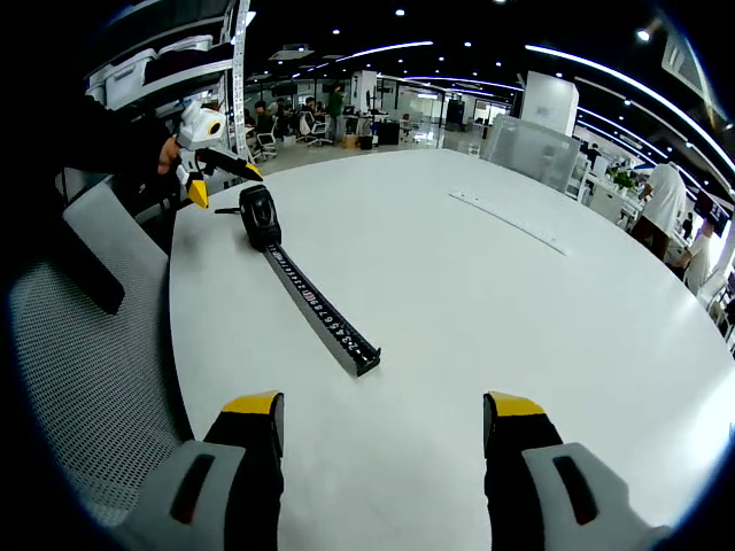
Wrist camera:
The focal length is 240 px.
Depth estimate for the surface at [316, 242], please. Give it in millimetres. 350 millimetres.
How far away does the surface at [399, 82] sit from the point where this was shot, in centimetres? 470.2 centimetres.
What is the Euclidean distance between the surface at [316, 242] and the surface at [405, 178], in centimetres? 37.8 centimetres.
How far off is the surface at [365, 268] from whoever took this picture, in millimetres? 310 millimetres.
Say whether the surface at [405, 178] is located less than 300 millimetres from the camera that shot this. No.
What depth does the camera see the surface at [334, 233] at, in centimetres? 37.2 centimetres.
